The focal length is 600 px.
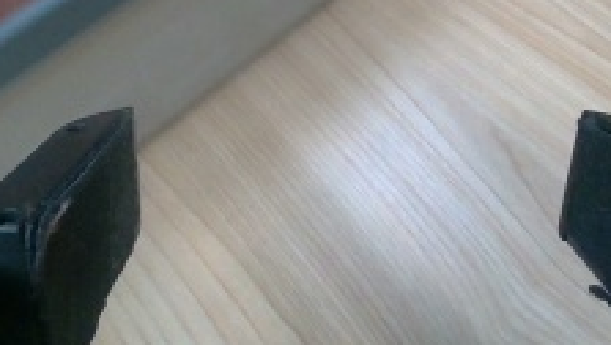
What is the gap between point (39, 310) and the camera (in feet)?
0.21

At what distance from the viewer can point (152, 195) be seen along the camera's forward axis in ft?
0.70

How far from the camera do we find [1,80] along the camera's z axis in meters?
0.14

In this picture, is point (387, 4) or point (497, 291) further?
point (387, 4)

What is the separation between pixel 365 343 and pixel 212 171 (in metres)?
0.08

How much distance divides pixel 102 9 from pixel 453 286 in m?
0.13

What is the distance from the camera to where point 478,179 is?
0.678 feet

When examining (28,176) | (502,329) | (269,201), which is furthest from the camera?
(269,201)

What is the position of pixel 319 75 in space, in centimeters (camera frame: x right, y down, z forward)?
(0.5, -3.8, 23.0)

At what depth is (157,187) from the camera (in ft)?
0.71

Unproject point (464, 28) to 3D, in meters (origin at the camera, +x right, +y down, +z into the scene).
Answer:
(0.063, -0.057, 0.234)

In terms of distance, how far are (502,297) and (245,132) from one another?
10.4 cm

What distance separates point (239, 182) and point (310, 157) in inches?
1.06

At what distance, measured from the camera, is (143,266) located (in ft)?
0.67

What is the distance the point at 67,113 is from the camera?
0.577 feet

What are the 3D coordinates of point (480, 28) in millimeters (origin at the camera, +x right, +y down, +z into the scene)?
(69, -57, 233)

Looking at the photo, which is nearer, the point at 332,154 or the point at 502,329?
the point at 502,329

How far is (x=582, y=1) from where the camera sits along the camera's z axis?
23.5 centimetres

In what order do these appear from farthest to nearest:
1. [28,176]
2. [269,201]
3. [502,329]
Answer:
[269,201]
[502,329]
[28,176]

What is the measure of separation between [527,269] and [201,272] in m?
0.10

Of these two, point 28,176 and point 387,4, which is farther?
point 387,4

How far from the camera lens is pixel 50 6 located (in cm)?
13.9
